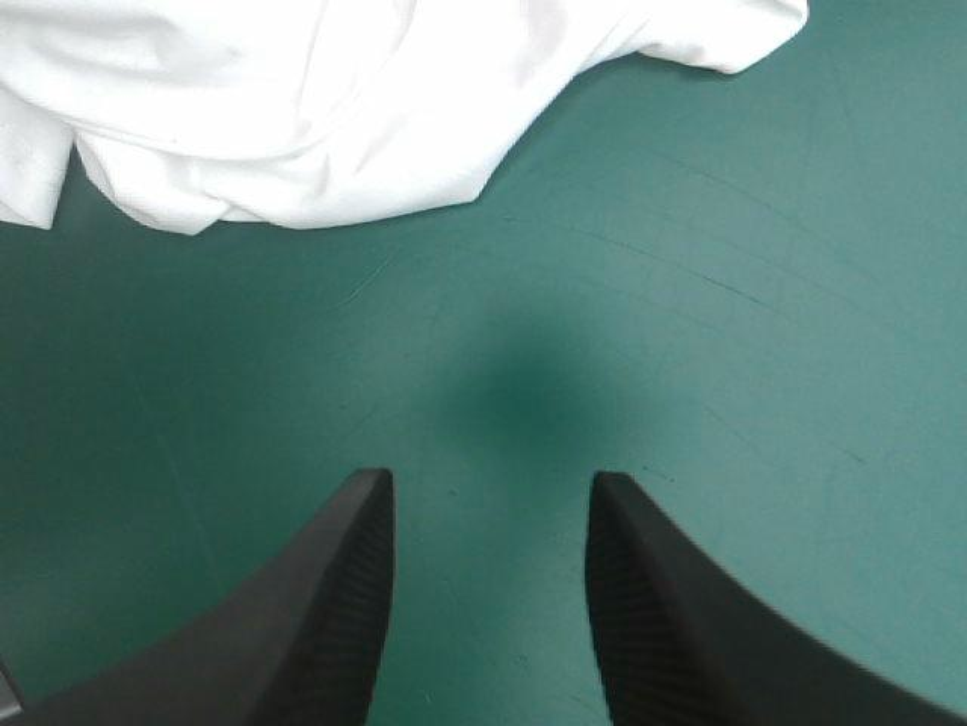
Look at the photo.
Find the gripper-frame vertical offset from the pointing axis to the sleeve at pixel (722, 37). up by 75 millimeters
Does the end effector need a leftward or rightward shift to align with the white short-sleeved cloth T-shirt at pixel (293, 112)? left
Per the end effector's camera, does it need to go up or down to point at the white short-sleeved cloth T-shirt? up
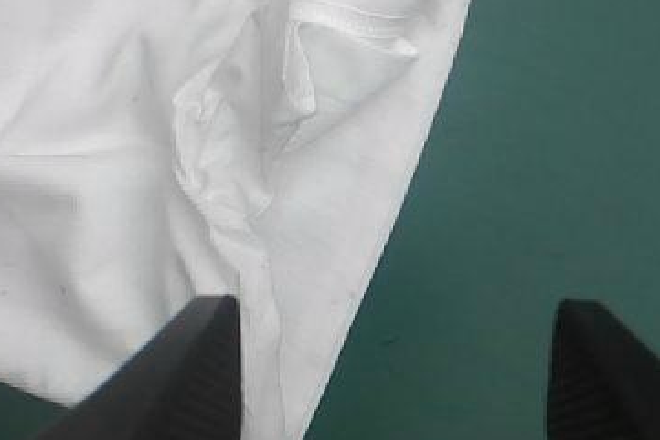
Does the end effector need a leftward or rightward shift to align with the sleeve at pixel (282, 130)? left
